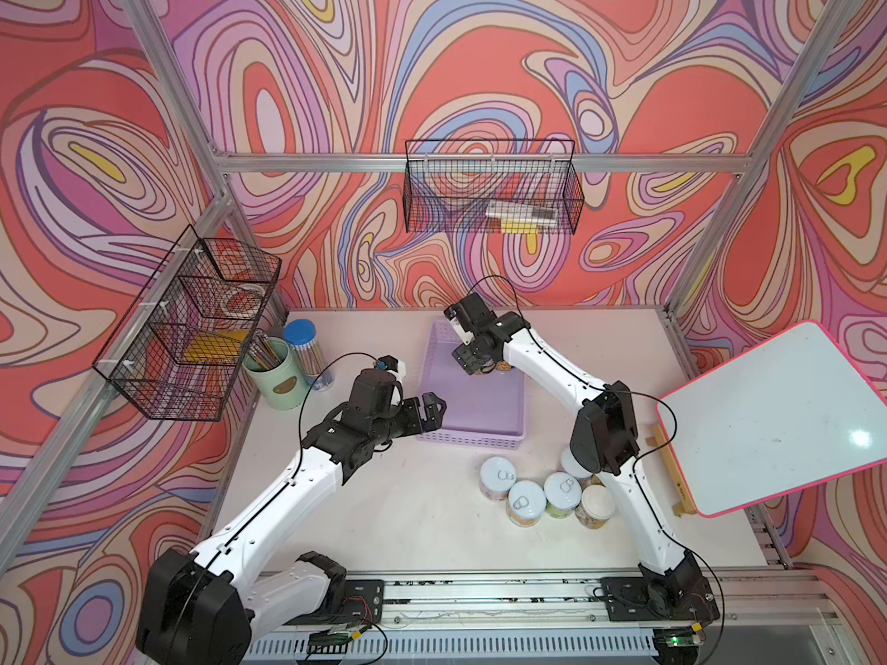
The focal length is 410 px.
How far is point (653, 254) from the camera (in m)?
1.126
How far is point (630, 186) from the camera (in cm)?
98.3
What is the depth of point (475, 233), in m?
1.081
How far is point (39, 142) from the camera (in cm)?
54.7
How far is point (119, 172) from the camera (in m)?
0.672
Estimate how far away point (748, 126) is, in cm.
85.9
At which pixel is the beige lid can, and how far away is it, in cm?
(598, 503), 79.8 cm
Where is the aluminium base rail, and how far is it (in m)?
(499, 619), 0.744 m
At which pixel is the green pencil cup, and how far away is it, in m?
(268, 363), 0.934 m
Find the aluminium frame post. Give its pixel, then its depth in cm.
(831, 29), 71.4 cm
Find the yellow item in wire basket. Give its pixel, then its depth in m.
(205, 347), 0.728 m
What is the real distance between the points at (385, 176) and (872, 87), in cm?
88.8
